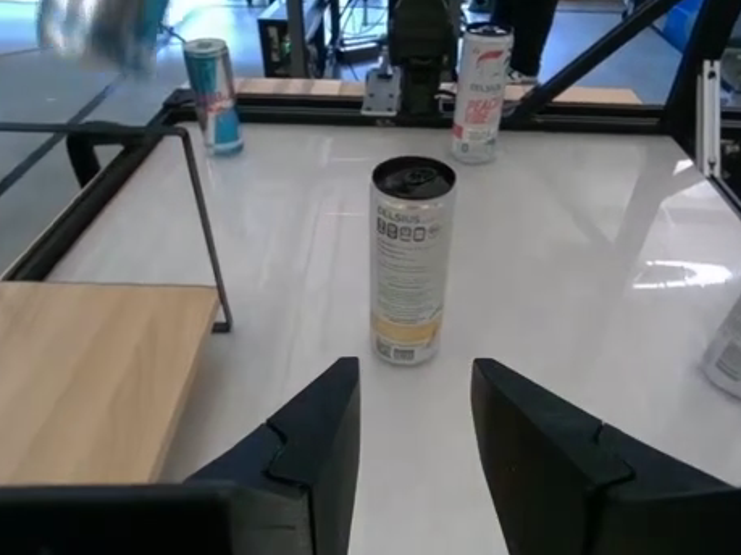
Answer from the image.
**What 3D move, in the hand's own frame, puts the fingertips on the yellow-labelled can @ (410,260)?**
1.7 centimetres to the right, 4.4 centimetres down, 23.6 centimetres forward

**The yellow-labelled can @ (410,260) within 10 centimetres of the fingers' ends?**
Nope

